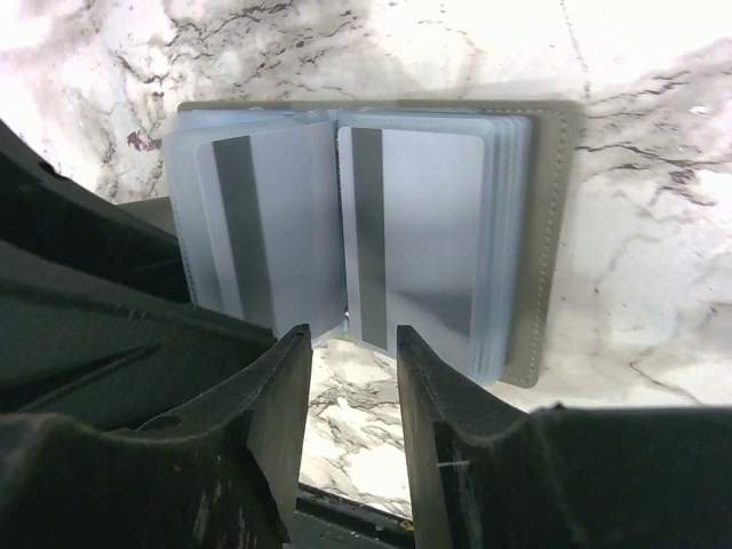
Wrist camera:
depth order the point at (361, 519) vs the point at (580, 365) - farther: the point at (361, 519)
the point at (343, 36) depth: 15.5 cm
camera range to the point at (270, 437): 9.3 cm
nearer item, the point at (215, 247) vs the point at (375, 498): the point at (215, 247)
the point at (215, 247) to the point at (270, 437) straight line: 6.9 cm
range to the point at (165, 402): 12.5 cm
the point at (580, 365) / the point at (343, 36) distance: 14.6 cm
